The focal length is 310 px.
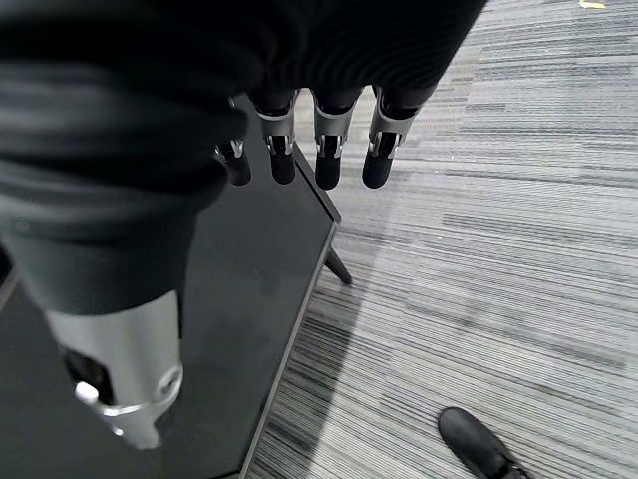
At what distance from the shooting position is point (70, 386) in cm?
21.6

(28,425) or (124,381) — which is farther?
(28,425)

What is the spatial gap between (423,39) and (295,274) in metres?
0.39

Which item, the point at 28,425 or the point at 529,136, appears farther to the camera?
the point at 529,136

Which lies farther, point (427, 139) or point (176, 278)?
point (427, 139)

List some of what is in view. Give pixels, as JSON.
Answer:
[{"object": "flat black panel", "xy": [250, 300]}]

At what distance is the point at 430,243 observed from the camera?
2.195 ft

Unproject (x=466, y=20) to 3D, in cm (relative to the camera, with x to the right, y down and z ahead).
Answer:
(3.9, -5.7, 7.6)

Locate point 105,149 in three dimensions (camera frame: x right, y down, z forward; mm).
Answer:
(-31, -16, 49)

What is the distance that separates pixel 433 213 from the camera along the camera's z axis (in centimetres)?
69.0

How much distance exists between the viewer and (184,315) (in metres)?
0.29

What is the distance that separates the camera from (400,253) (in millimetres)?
687

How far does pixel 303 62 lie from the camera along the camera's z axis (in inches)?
3.08

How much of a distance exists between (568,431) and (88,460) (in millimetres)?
634

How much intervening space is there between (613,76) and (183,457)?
3.324ft

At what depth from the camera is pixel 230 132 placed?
0.223 ft

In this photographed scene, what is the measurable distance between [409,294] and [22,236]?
658 mm

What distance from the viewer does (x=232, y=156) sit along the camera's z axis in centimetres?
14.6
